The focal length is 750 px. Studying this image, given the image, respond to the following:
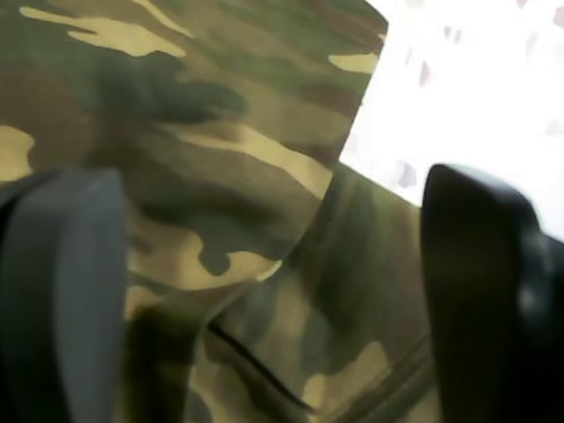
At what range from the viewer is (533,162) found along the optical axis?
26.5 centimetres

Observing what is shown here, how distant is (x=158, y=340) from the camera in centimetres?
20.2

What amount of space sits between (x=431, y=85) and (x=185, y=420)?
13.5cm

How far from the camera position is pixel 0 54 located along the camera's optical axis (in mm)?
204

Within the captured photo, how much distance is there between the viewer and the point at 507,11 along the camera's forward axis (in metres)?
0.266

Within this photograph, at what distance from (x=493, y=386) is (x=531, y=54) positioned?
0.207 meters

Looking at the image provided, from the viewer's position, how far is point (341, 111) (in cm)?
23.4

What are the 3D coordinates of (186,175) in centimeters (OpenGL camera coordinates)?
(-2.7, 1.0, -21.3)

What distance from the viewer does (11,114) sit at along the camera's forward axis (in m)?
0.201

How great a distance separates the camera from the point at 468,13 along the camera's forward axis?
10.25 inches

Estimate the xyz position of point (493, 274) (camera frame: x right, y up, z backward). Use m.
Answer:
(0.024, -0.007, -0.087)

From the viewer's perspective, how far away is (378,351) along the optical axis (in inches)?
8.92

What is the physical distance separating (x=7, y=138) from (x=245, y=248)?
0.235ft

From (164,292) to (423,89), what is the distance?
0.110 meters

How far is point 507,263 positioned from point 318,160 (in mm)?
145

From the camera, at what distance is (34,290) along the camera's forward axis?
81 mm

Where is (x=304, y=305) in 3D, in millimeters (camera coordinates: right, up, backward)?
(7, -28, -221)

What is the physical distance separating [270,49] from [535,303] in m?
0.164
